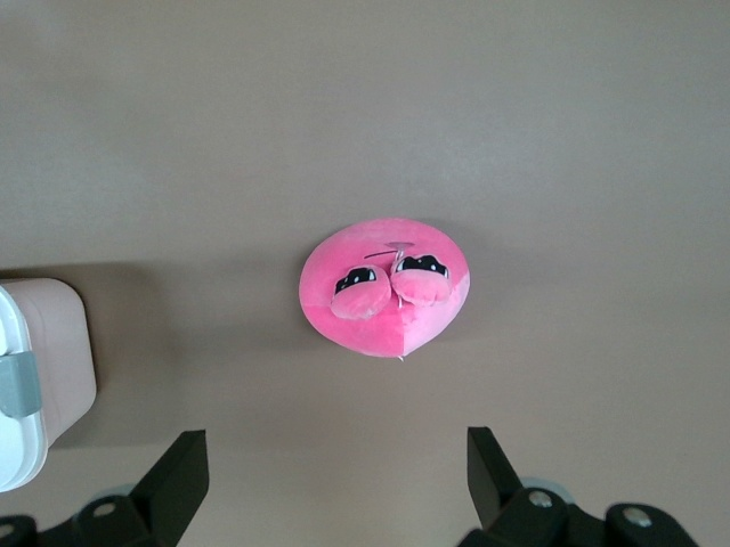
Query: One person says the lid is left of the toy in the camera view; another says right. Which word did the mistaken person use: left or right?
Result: Right.
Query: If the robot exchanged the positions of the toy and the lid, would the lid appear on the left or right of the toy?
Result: Right.
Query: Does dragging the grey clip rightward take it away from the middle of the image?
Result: No.
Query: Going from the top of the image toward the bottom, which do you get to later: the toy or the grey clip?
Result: The grey clip.
